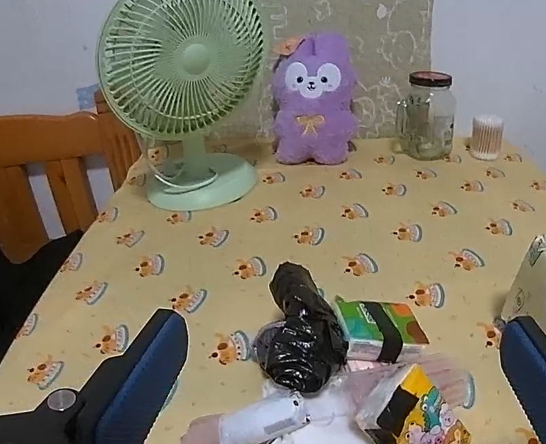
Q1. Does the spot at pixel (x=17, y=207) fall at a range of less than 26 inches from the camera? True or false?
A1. false

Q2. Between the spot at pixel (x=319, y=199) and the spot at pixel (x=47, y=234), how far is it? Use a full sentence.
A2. The actual distance between the spot at pixel (x=47, y=234) and the spot at pixel (x=319, y=199) is close to 27.2 inches.

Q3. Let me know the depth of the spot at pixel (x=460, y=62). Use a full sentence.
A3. From where the picture was taken, the spot at pixel (x=460, y=62) is about 27.0 inches away.

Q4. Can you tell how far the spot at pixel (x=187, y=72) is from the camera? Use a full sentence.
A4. The range from the camera to the spot at pixel (x=187, y=72) is 17.6 inches.

